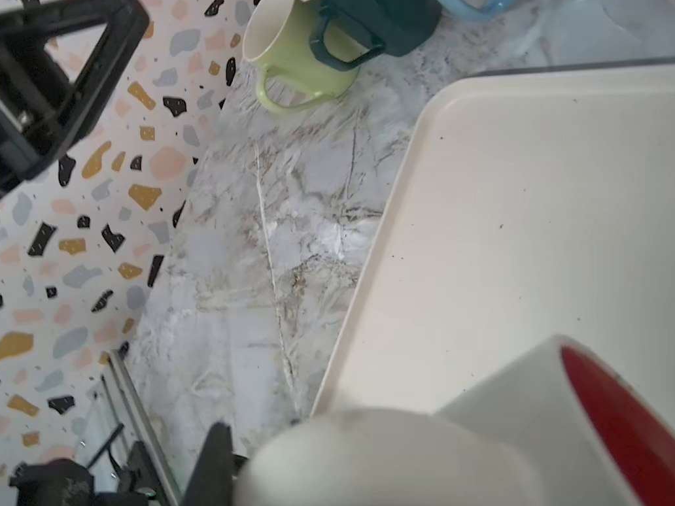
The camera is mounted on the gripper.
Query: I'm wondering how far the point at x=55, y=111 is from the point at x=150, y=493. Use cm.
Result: 44.8 cm.
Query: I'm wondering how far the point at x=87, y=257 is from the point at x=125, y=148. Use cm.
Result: 17.7 cm.
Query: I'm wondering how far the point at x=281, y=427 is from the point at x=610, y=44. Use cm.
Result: 35.0 cm.
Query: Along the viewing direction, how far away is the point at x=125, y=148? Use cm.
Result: 65.6 cm.
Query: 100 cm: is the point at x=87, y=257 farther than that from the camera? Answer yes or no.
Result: No.
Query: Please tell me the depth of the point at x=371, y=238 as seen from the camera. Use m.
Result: 0.378 m.
